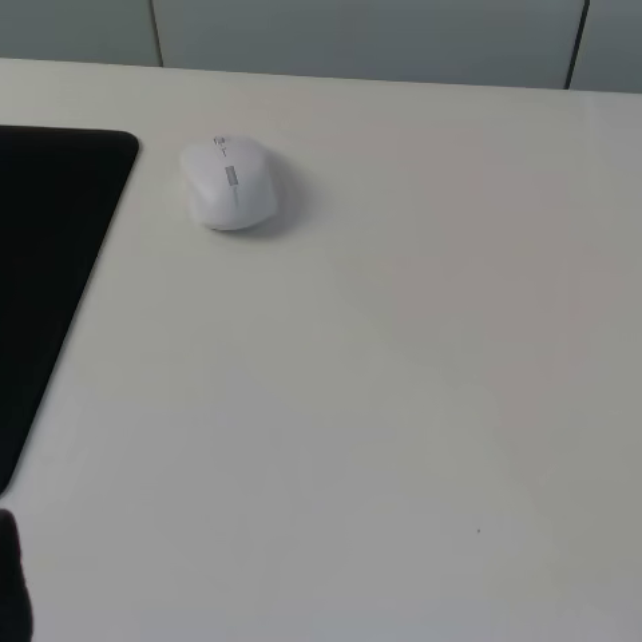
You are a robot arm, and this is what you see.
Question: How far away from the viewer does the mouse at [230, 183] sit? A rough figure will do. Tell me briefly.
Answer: Maybe 528 mm.

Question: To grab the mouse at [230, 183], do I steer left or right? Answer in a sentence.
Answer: I'd say left.

